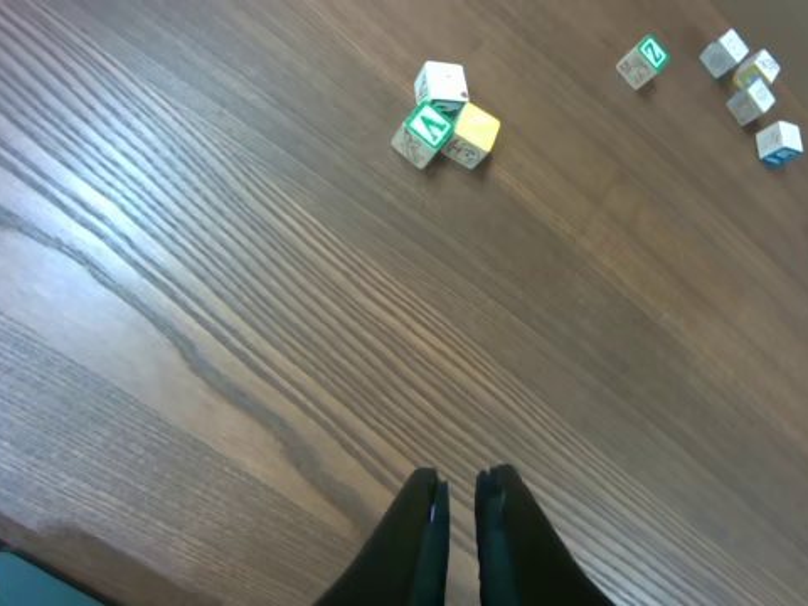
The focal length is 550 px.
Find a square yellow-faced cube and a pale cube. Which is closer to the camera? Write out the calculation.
Square yellow-faced cube: pixel (470, 145), depth: about 39.6 cm
Pale cube: pixel (780, 148), depth: about 55.6 cm
Compare the depths: 39.6 < 55.6
Answer: square yellow-faced cube
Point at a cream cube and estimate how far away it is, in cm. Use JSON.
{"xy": [724, 53], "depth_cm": 55.2}
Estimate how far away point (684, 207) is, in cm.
51.1
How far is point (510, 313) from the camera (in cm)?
40.8
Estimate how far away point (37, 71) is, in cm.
31.5
